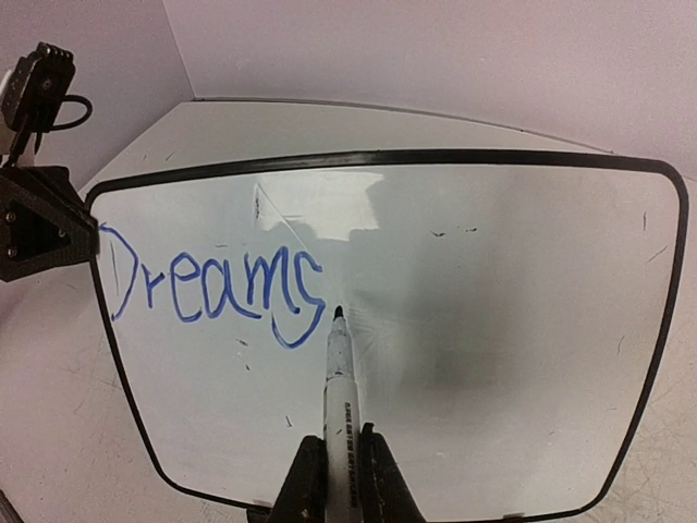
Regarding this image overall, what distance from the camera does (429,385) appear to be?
0.17 metres

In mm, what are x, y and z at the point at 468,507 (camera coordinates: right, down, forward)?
(76, 145, 181)

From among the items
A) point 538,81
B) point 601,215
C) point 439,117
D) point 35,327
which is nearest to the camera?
point 601,215

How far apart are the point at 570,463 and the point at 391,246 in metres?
0.16

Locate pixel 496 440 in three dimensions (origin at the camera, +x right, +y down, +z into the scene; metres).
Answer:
(0.080, 0.091, 0.166)

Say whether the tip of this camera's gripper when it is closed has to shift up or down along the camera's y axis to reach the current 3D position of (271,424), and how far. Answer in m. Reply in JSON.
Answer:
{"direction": "down", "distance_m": 0.036}

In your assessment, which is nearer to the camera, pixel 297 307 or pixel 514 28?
pixel 297 307

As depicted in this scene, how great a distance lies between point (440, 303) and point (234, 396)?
0.11 meters

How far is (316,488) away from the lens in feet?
0.22

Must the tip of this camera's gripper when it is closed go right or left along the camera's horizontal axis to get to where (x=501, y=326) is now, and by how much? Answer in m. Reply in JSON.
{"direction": "right", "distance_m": 0.068}

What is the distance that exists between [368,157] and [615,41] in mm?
483

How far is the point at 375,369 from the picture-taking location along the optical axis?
170mm

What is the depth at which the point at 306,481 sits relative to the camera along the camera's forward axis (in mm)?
68

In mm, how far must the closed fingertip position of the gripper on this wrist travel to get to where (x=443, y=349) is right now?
81

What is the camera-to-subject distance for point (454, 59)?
1.611 ft

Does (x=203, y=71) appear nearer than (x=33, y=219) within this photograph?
No

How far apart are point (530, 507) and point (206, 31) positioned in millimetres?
861

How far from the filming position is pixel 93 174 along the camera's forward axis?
23.97 inches

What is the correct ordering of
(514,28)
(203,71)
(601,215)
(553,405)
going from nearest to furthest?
1. (601,215)
2. (553,405)
3. (514,28)
4. (203,71)

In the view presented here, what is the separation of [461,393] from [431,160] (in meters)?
0.11

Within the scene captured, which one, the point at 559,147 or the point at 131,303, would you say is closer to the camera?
the point at 131,303

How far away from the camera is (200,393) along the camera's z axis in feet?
0.61

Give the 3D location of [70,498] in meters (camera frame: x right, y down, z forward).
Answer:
(-0.241, 0.211, 0.228)

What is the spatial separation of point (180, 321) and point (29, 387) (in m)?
0.32

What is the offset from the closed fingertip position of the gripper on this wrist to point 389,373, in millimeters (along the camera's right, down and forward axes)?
(20, 0, 75)

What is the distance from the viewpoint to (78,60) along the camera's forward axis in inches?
19.58

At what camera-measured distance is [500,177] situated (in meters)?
0.14
